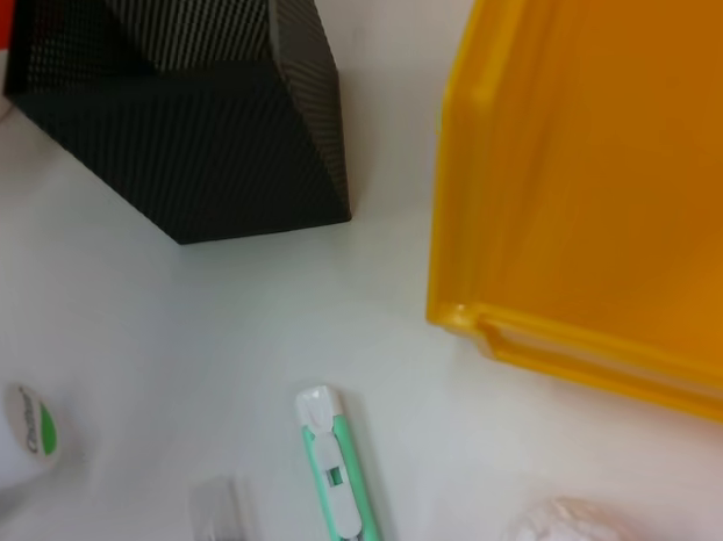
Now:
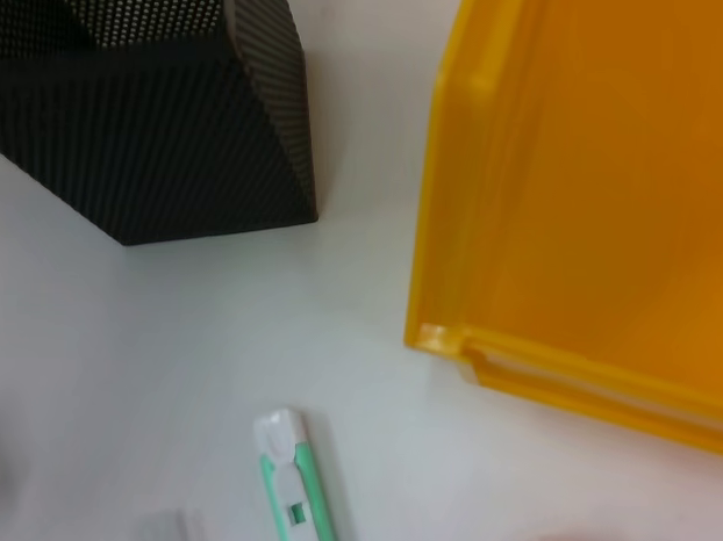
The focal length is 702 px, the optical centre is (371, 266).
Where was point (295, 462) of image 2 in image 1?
[333, 432]
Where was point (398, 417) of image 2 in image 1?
[424, 394]
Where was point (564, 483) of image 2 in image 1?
[574, 452]
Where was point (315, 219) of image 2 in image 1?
[349, 219]
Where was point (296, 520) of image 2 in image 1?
[335, 482]
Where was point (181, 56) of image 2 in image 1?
[234, 78]
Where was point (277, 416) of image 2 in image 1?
[316, 392]
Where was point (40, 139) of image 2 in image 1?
[114, 151]
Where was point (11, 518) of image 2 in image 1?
[84, 484]
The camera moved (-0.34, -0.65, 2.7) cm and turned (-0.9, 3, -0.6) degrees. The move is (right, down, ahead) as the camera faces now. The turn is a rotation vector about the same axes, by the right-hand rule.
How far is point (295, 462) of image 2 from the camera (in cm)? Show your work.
Match in image 1: (333, 432)
Lens distortion: small
With the camera's turn undone = (333, 432) rotated by (0.9, -3, 0.6) degrees = (295, 420)
Shift in y = 420 - 462 = -42 px
Pixels from centre = 420 - 266 = 154 px
Depth = (focal length * move down - pixels from centre * move ahead) / shift = (702 * (-0.65) - 154 * 2.7) / (-42) = (-456.3 - 415.8) / (-42) = -872.1 / (-42) = 20.8 cm
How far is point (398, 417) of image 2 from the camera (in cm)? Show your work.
Match in image 1: (424, 394)
Lens distortion: small
With the camera's turn undone = (424, 394) rotated by (0.9, -3, 0.6) degrees = (386, 383)
Shift in y = 383 - 417 = -34 px
Pixels from centre = 383 - 266 = 117 px
Depth = (focal length * move down - pixels from centre * move ahead) / shift = (702 * (-0.65) - 117 * 2.7) / (-34) = (-456.3 - 315.9) / (-34) = -772.2 / (-34) = 22.7 cm
